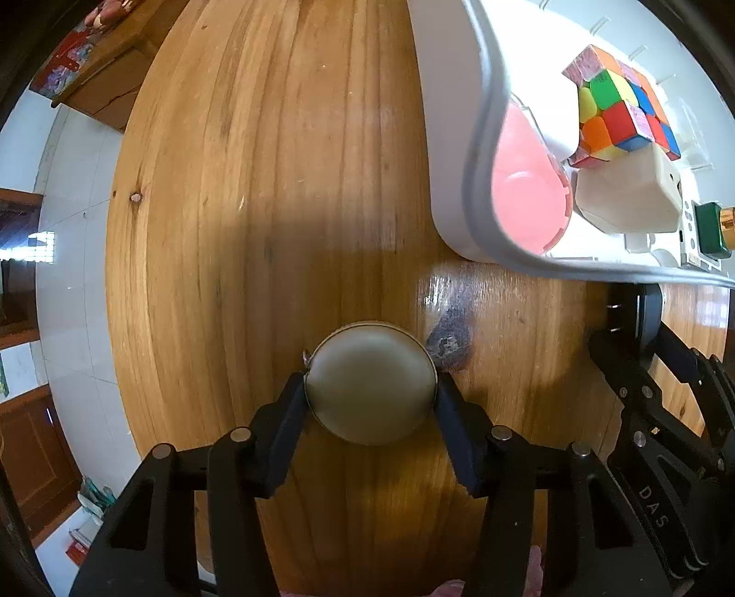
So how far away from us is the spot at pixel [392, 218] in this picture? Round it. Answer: From the lens, the spot at pixel [392, 218] is about 4 in away.
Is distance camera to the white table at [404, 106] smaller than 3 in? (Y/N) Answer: I don't see the white table anywhere in the frame.
